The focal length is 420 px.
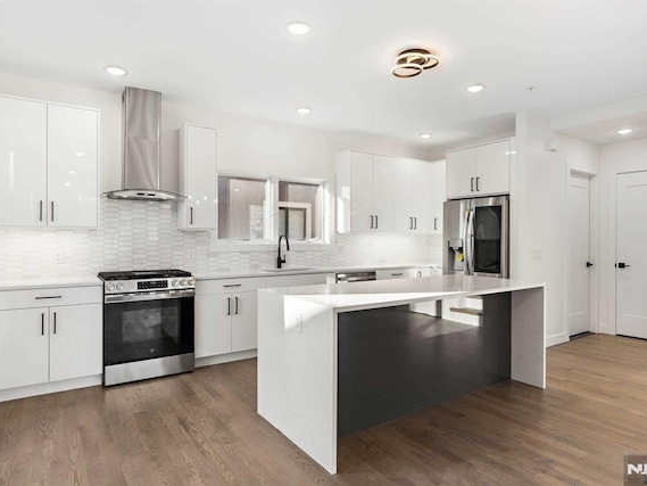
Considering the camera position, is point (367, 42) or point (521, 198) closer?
point (367, 42)

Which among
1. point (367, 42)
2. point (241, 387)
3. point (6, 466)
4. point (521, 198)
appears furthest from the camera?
point (521, 198)

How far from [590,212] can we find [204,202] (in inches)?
203

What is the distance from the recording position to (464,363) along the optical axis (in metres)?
3.41

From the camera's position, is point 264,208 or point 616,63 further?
point 264,208

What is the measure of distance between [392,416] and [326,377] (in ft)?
3.06

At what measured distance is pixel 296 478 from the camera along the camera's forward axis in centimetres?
222

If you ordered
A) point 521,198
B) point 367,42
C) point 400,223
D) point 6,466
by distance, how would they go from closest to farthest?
point 6,466, point 367,42, point 521,198, point 400,223

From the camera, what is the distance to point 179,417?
3016 millimetres

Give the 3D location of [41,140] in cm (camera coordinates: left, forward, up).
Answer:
(239, 359, 87)

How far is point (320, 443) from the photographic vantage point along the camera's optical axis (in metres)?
2.36

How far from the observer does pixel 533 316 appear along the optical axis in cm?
361

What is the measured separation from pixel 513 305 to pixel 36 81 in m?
4.80

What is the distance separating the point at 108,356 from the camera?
367cm

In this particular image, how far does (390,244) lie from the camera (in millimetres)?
6332

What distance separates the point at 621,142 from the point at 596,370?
3206mm

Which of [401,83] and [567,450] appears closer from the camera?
[567,450]

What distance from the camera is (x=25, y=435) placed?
109 inches

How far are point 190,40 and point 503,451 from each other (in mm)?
3443

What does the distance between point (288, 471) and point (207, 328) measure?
2.17m

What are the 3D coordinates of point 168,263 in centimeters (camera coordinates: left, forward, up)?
(165, 449, -22)

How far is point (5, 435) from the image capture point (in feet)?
9.08

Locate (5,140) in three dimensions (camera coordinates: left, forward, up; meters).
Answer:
(2.58, 3.44, 0.83)
